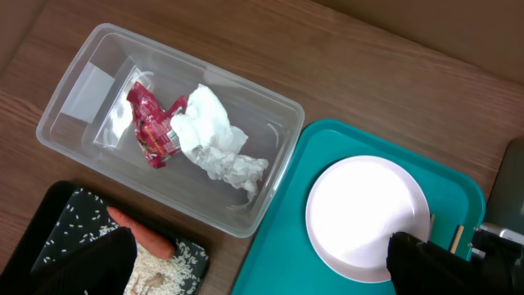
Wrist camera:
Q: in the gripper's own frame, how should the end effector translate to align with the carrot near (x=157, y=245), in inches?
Left: 6 in; down: 9 in.
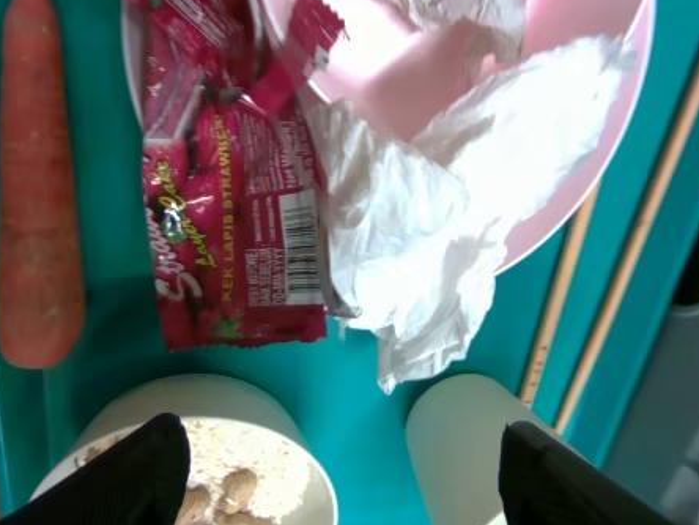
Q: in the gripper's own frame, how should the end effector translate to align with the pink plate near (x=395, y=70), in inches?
Right: 1 in; up: 2 in.
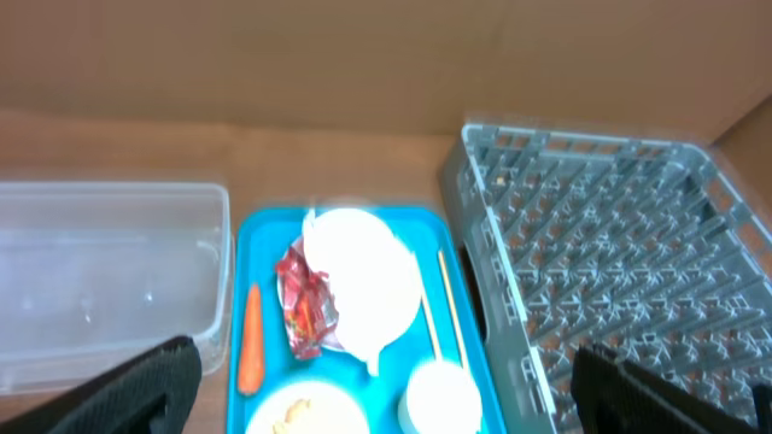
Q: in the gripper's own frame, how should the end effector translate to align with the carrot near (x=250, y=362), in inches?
Left: 6 in; down: 10 in.
